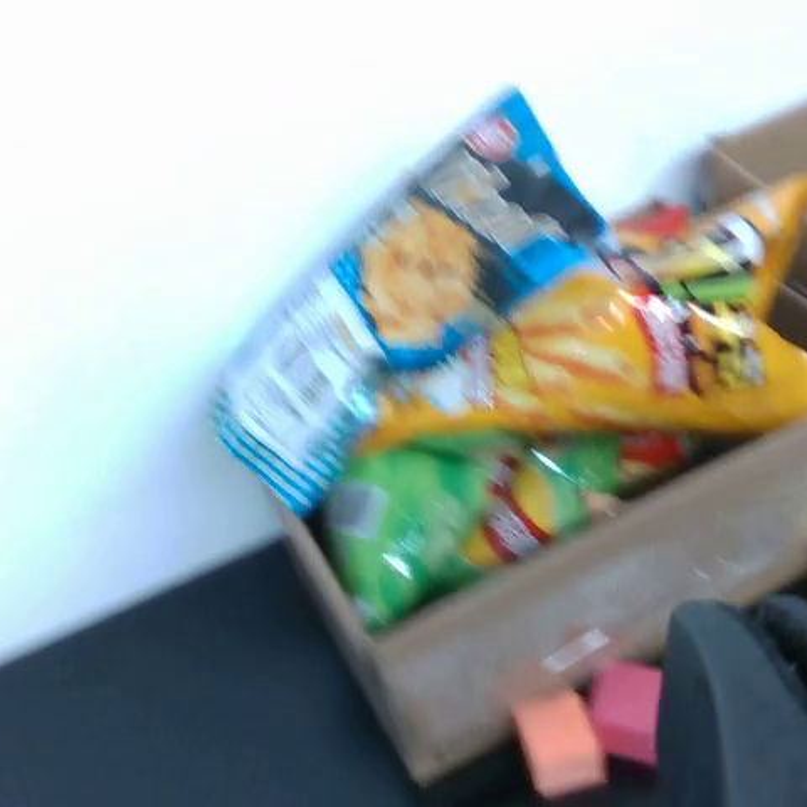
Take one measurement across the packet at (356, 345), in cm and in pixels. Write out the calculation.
Actual size: about 22.5 cm
Endpoints: (237, 455), (558, 162)
Size in the image = sqrt((558 - 237)^2 + (455 - 162)^2) = 435 px
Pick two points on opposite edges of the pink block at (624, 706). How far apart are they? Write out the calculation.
Actual size: about 5.0 cm
Endpoints: (621, 756), (628, 663)
Size in the image = sqrt((628 - 621)^2 + (756 - 663)^2) = 93 px
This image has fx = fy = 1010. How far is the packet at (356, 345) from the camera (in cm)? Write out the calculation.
Depth = focal length * actual size / size in the image = 1010 * 22.5 / 435 = 52.2 cm
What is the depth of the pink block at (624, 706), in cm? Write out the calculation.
Depth = focal length * actual size / size in the image = 1010 * 5.0 / 93 = 54.3 cm
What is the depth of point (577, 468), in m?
0.56
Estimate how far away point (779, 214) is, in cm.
52.2
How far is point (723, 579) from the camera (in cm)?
55.8
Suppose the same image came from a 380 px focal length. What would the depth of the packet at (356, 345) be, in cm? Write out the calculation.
Depth = focal length * actual size / size in the image = 380 * 22.5 / 435 = 19.7 cm
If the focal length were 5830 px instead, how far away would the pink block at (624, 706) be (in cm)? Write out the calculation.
Depth = focal length * actual size / size in the image = 5830 * 5.0 / 93 = 313.4 cm
